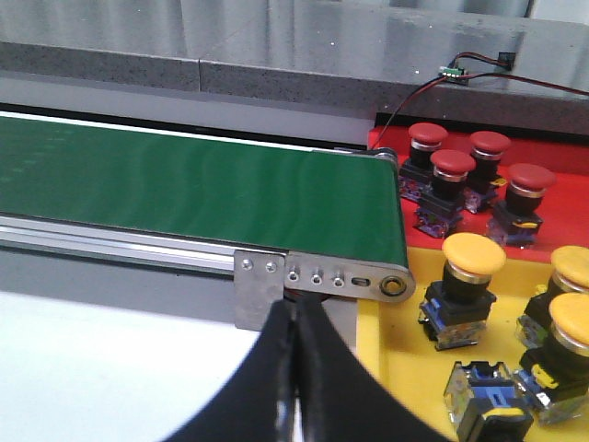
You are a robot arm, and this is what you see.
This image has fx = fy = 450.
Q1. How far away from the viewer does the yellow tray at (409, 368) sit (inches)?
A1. 11.7 inches.

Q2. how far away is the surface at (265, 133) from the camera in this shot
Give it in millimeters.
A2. 606 millimeters.

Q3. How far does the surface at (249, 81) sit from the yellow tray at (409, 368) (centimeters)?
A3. 38.5 centimeters.

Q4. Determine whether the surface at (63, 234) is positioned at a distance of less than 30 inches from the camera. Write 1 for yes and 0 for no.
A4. 1

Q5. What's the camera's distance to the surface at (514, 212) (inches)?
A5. 15.1 inches.

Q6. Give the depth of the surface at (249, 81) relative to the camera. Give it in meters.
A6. 0.549 meters.

